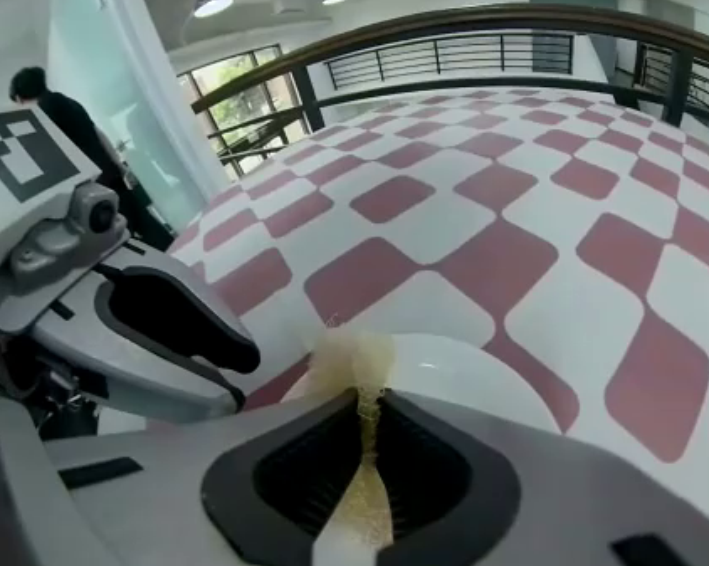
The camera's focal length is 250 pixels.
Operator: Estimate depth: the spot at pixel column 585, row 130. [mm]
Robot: Its depth is about 254 millimetres.
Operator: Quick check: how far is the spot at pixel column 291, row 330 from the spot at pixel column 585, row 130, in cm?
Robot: About 49.0 centimetres apart.
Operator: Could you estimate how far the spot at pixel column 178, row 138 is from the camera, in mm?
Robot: Depth: 965 millimetres.
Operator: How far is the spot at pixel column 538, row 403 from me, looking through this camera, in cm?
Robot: Somewhere near 10.1 centimetres.
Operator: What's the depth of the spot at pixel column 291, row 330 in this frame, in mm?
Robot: The spot at pixel column 291, row 330 sits about 185 millimetres away.
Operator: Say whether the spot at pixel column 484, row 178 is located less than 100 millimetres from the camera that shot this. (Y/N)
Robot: N
